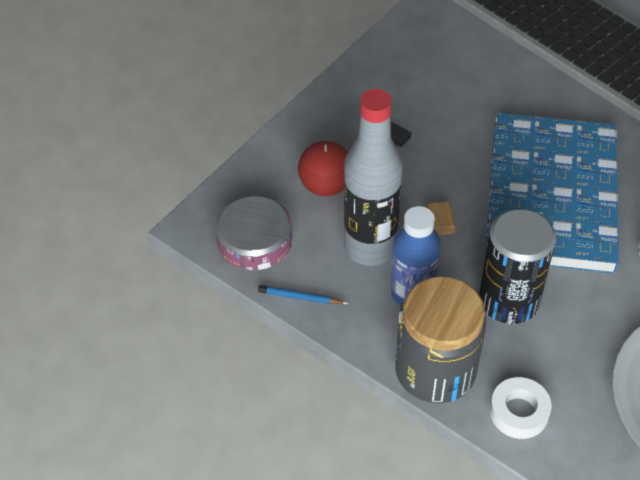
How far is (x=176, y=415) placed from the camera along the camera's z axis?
1.908m

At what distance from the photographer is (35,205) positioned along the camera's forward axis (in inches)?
86.54

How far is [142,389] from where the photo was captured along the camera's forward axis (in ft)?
6.365

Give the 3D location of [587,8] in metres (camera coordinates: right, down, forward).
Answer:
(0.355, -0.307, 1.466)

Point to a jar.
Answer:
[440,339]

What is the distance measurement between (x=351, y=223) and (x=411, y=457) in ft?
2.548

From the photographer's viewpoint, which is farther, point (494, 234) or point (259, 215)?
point (259, 215)

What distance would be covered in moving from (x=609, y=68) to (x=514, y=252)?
419 millimetres

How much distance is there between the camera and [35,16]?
2541 millimetres

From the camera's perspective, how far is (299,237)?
1.259m

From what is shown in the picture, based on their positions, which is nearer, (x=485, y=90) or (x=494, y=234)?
(x=494, y=234)

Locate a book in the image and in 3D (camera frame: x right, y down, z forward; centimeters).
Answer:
(560, 184), at (27.8, -6.4, 127.6)

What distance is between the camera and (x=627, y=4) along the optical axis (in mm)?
1493

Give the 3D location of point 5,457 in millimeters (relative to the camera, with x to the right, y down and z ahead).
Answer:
(-530, 367, 1864)

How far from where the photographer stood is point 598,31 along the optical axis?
4.713 ft

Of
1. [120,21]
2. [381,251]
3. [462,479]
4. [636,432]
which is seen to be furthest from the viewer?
[120,21]

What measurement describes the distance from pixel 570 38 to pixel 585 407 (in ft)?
1.746

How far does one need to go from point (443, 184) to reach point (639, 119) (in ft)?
0.873

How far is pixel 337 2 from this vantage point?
8.388 feet
